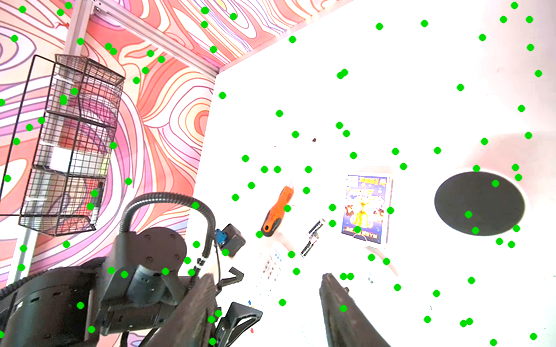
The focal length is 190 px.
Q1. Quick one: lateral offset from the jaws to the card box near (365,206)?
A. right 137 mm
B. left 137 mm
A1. A.

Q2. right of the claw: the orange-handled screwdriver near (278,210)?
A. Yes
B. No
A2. A.

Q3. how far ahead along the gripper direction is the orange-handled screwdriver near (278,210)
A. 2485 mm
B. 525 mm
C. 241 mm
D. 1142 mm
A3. C.

